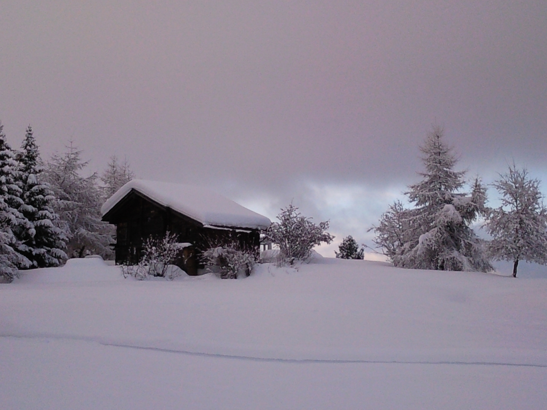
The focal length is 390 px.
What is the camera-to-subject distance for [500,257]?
18.6m

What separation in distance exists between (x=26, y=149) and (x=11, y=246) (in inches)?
237

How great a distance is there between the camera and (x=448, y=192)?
2125cm

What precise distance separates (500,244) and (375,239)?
451 inches

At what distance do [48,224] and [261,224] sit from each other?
12.0 meters

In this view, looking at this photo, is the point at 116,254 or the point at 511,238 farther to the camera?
the point at 116,254

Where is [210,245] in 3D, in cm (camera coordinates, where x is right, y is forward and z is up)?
(-296, 1811, -187)

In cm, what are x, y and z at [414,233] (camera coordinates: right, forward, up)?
(807, 2211, -164)

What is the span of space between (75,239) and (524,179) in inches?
1180

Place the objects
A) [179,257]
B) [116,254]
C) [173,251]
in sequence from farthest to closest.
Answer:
1. [116,254]
2. [179,257]
3. [173,251]

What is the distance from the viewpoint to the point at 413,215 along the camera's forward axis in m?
22.0

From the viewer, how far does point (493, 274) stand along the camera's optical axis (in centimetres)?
1644

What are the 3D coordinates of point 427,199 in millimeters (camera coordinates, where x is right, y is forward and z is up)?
(8513, 21469, 326)

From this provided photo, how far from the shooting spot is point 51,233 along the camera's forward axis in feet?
75.4

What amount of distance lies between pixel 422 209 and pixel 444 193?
1433 mm

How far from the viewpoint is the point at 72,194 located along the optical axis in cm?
3066

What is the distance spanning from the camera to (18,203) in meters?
21.0

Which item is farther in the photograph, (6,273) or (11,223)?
(11,223)

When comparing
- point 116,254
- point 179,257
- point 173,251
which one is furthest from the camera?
point 116,254

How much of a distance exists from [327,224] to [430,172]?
24.1ft

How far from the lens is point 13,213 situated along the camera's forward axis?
64.1ft

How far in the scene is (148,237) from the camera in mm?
20922
